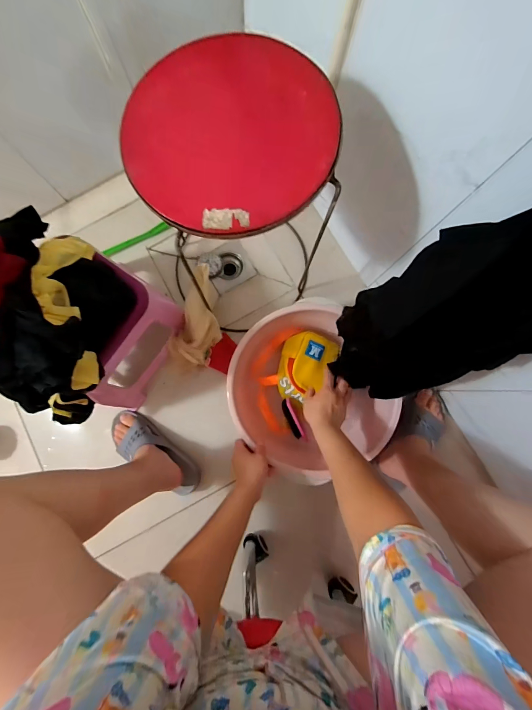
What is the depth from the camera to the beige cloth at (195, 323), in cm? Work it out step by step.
Opposite edges: (207, 264), (178, 356)
Physical size parallel to the image plane ≈ 22.2 cm
Size in the image = sqrt((207 - 178)^2 + (356 - 264)^2) = 96 px
Focal length ≈ 300 px
Depth = focal length * physical size / size in the image = 300 * 22.2 / 96 = 69.4 cm
